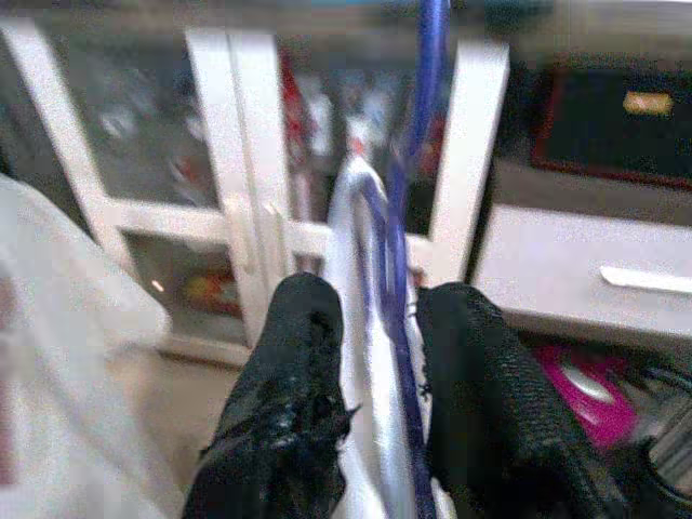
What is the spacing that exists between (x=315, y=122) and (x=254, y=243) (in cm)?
24.9

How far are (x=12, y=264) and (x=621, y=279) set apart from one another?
2.459 ft

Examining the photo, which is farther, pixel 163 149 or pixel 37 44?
pixel 163 149

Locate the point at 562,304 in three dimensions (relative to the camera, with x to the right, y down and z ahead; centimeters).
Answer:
(36.2, 8.4, 73.1)

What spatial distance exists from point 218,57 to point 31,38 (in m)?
0.32

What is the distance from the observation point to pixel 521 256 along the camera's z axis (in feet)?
2.28

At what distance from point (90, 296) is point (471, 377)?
1.558 feet

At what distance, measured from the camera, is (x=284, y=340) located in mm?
71

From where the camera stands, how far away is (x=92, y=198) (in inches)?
33.56

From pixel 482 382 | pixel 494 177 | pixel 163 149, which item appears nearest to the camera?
pixel 482 382

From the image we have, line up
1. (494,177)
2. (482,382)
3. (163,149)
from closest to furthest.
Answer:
(482,382), (494,177), (163,149)

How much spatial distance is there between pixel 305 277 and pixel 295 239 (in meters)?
0.70

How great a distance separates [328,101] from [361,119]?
0.206 feet

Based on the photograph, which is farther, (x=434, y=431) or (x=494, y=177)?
(x=494, y=177)

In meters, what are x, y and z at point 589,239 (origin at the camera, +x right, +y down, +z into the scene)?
(0.360, -0.022, 0.646)

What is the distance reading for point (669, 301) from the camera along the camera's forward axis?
0.67 meters

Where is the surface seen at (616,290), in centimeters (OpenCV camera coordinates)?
(42.5, 5.6, 68.4)

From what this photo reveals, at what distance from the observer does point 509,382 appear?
0.205ft

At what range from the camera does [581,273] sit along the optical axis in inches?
26.93

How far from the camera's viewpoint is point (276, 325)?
3.01 inches

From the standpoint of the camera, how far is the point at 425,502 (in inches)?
3.24

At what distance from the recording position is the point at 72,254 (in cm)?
42.7

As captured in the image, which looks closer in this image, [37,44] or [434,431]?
[434,431]
